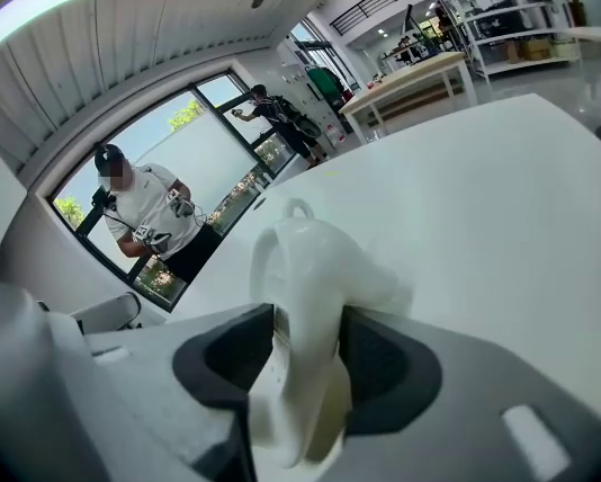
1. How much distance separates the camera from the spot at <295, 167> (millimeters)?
Close to 2829 millimeters.
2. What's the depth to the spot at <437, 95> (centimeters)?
Its depth is about 154.9 centimeters.
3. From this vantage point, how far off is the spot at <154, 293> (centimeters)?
The camera is 176.9 centimeters from the spot at <154, 293>.
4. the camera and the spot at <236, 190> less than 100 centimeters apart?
No.
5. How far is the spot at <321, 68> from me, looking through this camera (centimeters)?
It's 276.0 centimeters away.
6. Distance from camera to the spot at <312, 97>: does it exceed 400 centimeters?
No.
